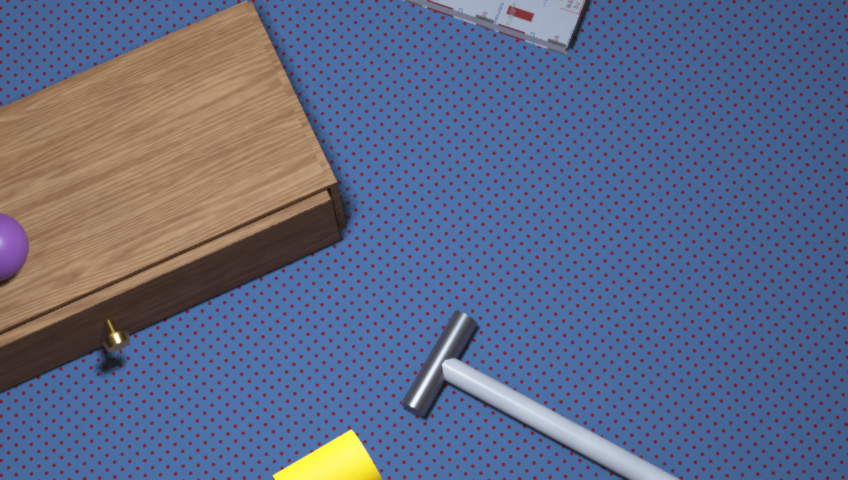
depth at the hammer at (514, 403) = 2.82 metres
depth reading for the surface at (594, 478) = 2.82 metres
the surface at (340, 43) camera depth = 2.97 metres
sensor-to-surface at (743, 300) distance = 2.87 metres
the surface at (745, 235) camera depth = 2.89 metres
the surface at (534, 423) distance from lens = 2.82 metres
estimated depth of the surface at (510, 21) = 2.94 metres
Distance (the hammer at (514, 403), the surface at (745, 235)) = 0.30 metres
